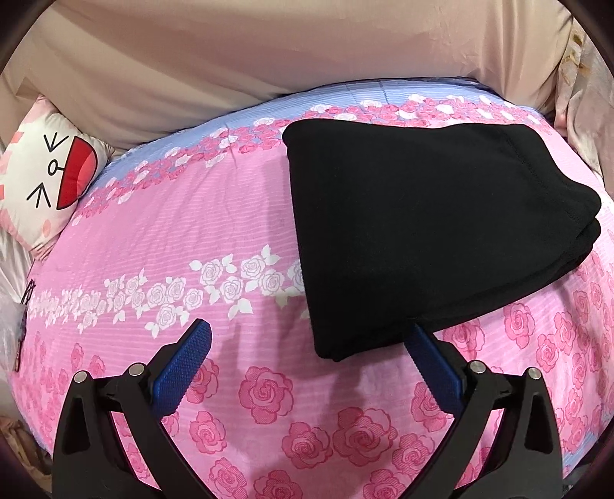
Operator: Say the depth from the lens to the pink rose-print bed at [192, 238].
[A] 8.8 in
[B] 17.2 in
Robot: [A]
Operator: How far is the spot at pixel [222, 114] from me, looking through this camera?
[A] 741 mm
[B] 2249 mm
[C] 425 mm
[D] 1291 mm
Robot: [C]
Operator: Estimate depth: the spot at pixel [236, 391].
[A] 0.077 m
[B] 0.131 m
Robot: [B]
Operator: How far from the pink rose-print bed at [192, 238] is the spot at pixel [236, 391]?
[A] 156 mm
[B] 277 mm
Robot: [A]
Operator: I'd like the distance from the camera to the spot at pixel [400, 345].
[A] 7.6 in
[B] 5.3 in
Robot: [B]
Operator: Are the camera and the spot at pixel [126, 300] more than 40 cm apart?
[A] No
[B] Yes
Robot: [A]
